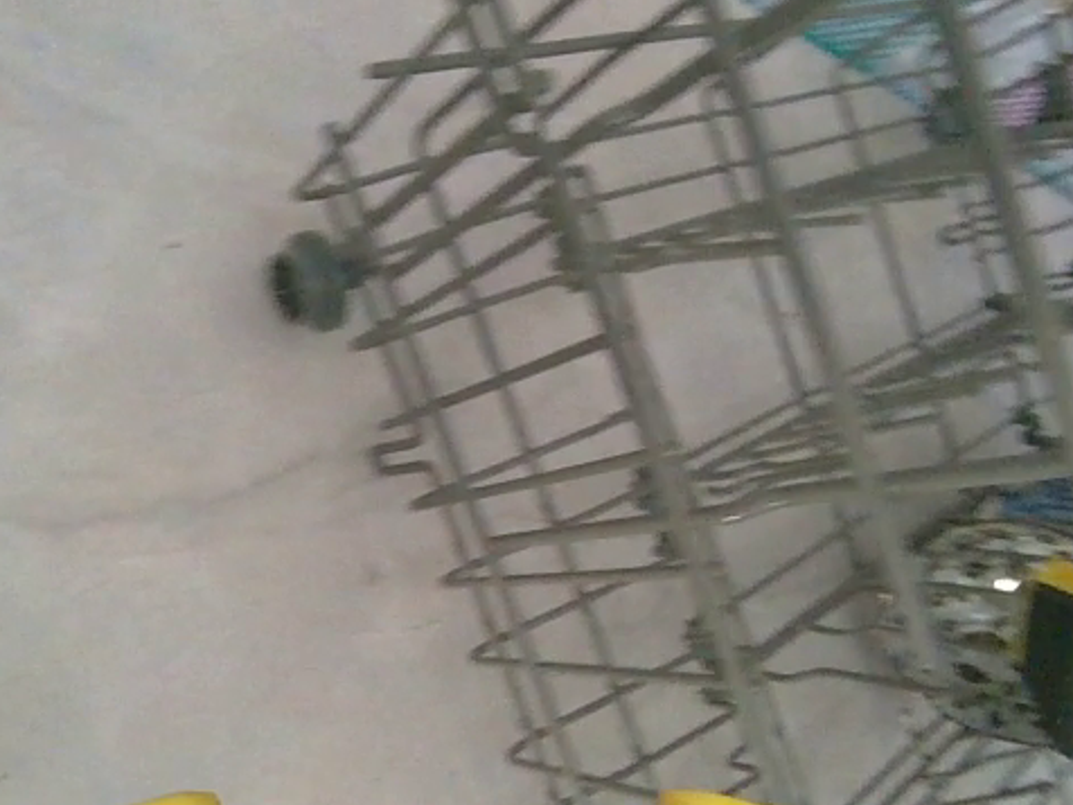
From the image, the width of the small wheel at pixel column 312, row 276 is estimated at 1.3 inches.
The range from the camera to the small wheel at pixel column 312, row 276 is 11.9 inches.
